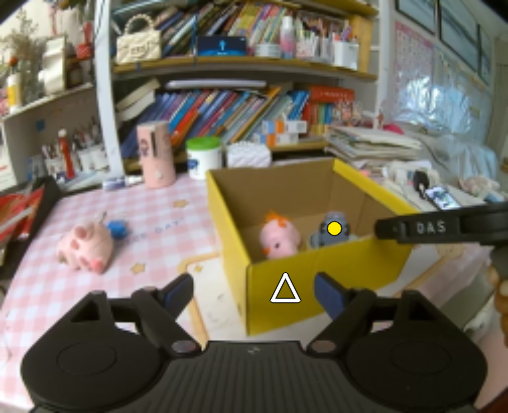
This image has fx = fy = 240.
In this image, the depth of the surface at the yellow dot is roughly 30.9 cm.
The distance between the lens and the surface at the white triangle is 21.4 cm.
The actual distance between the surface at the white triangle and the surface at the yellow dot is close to 13.1 cm.
